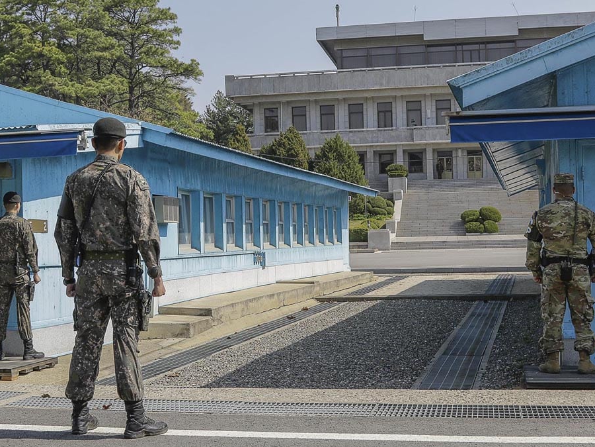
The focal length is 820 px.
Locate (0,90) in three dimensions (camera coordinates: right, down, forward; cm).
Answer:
(-404, -181, 1100)

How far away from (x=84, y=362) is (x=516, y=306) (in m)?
12.3

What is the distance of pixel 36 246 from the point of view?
9519 mm

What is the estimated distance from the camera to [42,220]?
33.7ft

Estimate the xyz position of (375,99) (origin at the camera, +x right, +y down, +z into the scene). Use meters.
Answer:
(6.19, -9.77, 64.59)

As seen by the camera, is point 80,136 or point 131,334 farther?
point 80,136

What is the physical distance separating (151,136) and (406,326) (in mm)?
5264

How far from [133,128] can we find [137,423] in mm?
6496

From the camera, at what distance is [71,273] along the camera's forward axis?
5.68 meters

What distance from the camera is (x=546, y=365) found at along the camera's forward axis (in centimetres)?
779

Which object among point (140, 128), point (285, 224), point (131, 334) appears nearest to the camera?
point (131, 334)

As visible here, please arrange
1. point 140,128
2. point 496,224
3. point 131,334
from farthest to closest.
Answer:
point 496,224 → point 140,128 → point 131,334

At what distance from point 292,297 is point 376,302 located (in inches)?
72.7

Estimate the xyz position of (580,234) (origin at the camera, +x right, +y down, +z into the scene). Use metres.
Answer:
(2.60, 0.10, 7.57)

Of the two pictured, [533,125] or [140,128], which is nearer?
[533,125]

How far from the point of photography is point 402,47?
229ft

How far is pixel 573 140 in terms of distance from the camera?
8.46 metres

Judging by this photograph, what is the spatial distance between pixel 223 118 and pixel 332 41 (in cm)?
1358

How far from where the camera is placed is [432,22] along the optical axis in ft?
223

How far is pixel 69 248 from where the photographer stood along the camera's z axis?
5719 millimetres

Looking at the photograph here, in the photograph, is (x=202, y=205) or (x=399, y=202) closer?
(x=202, y=205)

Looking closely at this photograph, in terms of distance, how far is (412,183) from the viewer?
60.4m

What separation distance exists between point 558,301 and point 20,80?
148 feet
